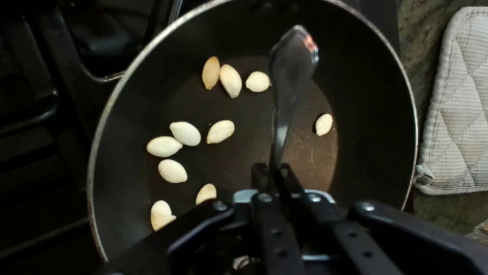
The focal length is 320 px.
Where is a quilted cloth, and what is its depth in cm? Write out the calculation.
Location: (452, 167)
Opposite edges: (451, 20), (451, 193)
Apparent size = 193 - 20 = 173 px
True size ≈ 19.0 cm
Depth = focal length * true size / apparent size = 320 * 19.0 / 173 = 35.1 cm
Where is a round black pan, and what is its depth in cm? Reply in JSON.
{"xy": [353, 163], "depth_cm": 23.3}
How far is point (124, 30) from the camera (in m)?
0.22
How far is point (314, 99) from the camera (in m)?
0.22
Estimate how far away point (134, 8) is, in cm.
22.3
